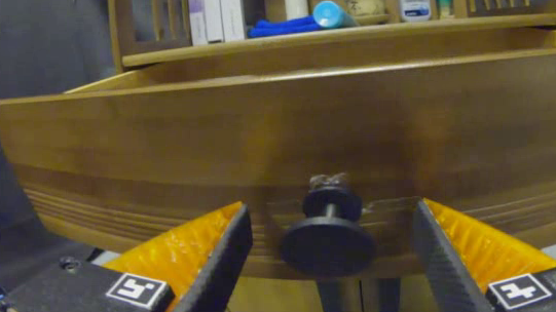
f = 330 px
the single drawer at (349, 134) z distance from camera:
137mm
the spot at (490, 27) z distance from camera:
255mm
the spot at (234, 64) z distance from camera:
338mm
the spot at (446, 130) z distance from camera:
129mm
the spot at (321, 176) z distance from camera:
150mm
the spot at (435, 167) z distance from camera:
139mm
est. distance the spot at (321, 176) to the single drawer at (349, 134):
27mm
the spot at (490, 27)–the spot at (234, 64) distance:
274mm
